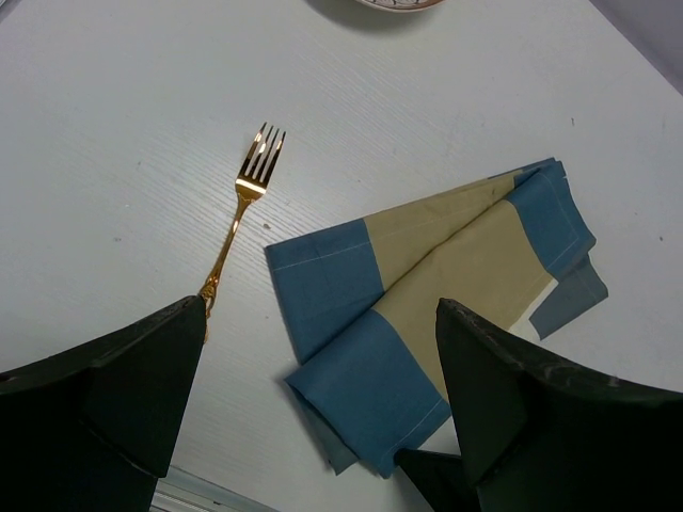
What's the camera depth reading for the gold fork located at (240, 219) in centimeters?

36.3 centimeters

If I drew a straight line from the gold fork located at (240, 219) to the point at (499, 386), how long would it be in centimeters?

30.3 centimeters

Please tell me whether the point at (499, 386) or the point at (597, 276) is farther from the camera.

the point at (597, 276)

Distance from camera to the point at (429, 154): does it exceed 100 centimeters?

no

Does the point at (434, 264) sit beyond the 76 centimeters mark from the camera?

no

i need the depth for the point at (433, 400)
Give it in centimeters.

38.4 centimeters

